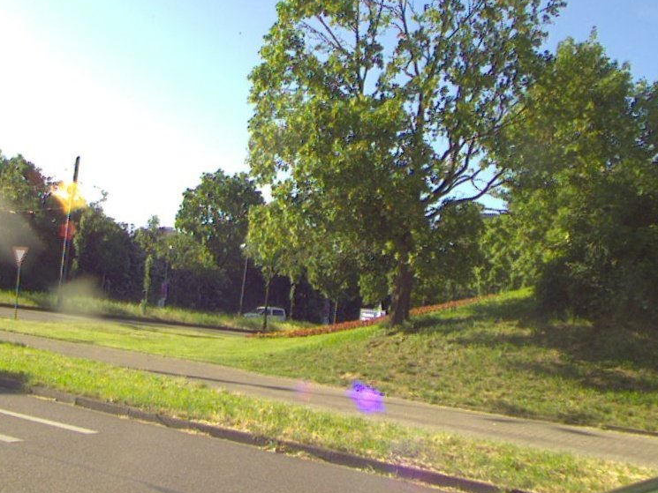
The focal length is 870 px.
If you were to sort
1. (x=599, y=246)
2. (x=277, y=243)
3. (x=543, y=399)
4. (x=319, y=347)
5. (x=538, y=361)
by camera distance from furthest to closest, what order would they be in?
1. (x=277, y=243)
2. (x=319, y=347)
3. (x=599, y=246)
4. (x=538, y=361)
5. (x=543, y=399)

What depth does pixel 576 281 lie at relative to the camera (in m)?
23.0

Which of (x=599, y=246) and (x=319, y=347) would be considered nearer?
(x=599, y=246)

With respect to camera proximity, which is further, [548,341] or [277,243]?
[277,243]

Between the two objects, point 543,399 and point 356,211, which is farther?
point 356,211

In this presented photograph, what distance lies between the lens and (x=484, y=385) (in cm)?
1934

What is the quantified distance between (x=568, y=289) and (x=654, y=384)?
5.35 metres

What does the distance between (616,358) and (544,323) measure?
305 centimetres

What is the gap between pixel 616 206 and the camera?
21.3 m

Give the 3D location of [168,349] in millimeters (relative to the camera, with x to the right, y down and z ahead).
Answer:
(-5269, 3241, 27986)

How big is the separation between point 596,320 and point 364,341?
5.95 m

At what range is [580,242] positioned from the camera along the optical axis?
75.4ft

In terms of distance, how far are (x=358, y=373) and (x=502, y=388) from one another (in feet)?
11.6

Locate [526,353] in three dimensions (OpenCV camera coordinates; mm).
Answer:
(4425, 2398, 20932)

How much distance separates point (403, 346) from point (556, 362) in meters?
4.32

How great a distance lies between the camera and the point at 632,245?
2182cm

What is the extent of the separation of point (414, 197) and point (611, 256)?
522 centimetres

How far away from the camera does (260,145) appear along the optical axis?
73.1 feet

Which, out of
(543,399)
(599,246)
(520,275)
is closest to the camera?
(543,399)

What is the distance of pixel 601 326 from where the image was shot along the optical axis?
21846mm

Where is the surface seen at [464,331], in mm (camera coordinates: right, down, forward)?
(3402, 2159, 23475)

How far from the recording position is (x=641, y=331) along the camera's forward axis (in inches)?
836

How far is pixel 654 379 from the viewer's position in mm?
18609
